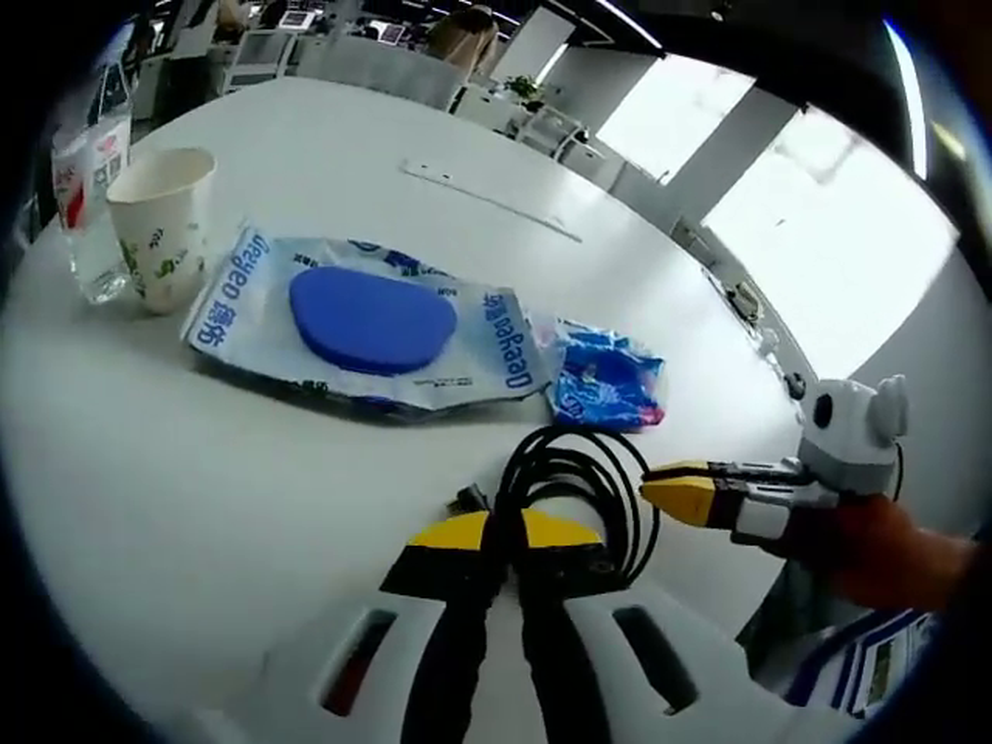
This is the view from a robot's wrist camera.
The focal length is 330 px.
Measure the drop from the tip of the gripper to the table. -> 4.0 centimeters
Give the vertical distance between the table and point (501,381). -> 1.7 centimeters
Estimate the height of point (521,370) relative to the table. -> 2.4 centimeters
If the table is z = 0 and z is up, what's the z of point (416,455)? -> 0.0 centimeters
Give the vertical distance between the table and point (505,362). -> 1.9 centimeters
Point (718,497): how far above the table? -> 7.1 centimeters
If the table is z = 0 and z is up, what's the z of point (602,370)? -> 1.6 centimeters
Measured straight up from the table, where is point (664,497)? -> 4.0 centimeters
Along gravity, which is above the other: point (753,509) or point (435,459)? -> point (753,509)
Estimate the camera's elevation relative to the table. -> 15.3 centimeters
